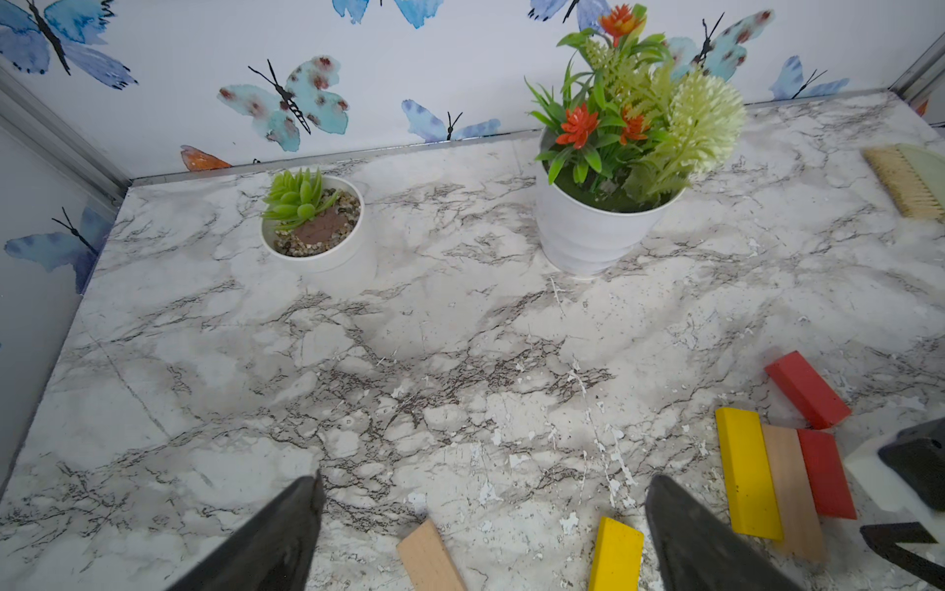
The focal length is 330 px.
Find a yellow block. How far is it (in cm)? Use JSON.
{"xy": [749, 487], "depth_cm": 27.1}
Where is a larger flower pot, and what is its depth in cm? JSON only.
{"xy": [585, 237], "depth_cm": 29.3}
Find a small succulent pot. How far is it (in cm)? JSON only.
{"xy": [339, 272], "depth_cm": 30.9}
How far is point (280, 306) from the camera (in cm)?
35.6
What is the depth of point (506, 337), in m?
0.340
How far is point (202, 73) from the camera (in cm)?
37.8
